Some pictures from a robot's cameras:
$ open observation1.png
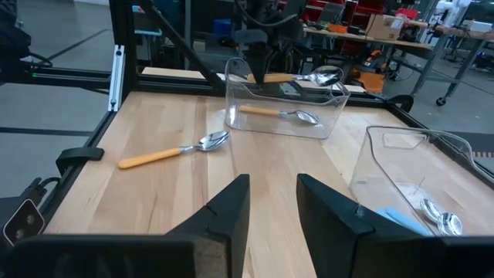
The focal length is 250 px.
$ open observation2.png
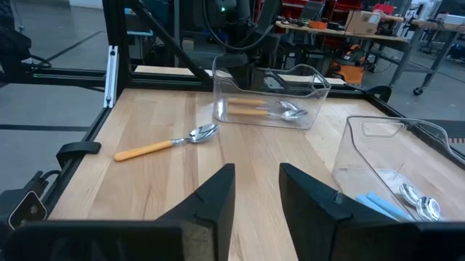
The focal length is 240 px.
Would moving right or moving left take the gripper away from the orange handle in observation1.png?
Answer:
right
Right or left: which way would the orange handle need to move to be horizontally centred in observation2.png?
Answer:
right
